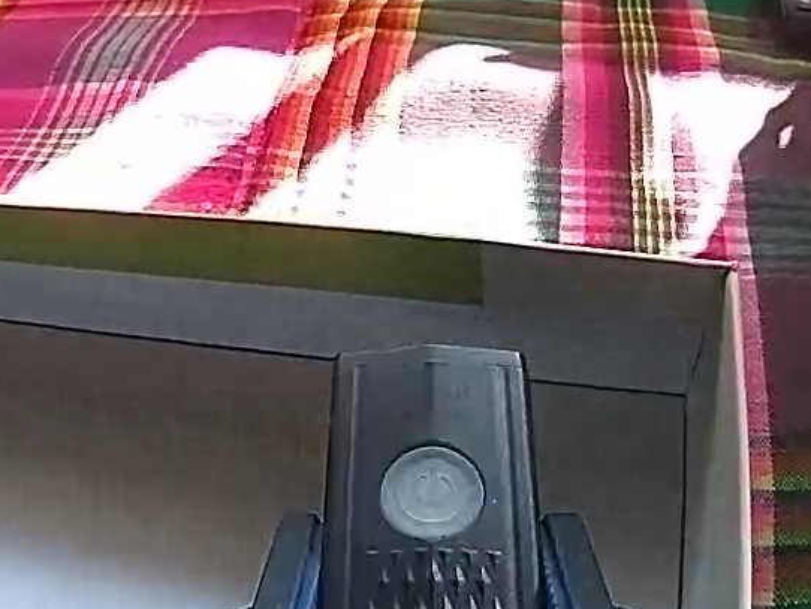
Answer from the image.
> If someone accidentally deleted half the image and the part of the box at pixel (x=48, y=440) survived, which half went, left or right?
right
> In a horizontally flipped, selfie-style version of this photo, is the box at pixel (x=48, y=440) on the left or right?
right
